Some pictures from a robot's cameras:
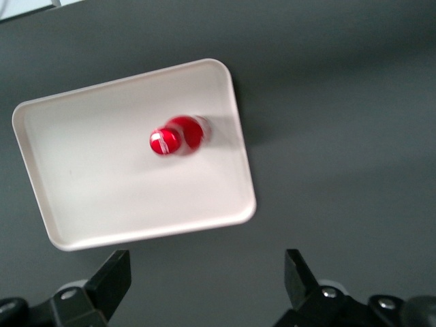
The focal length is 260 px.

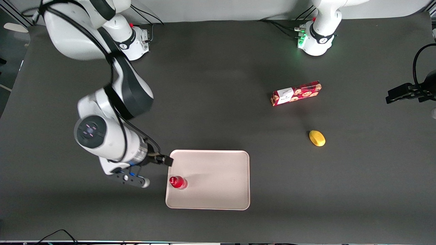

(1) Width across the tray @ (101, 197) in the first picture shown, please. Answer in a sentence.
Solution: The tray @ (101, 197) in the first picture shown is roughly 35.6 centimetres across.
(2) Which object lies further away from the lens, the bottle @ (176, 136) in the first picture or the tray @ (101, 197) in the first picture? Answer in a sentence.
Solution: Of the bottle @ (176, 136) in the first picture and the tray @ (101, 197) in the first picture, the one with the larger depth is the tray.
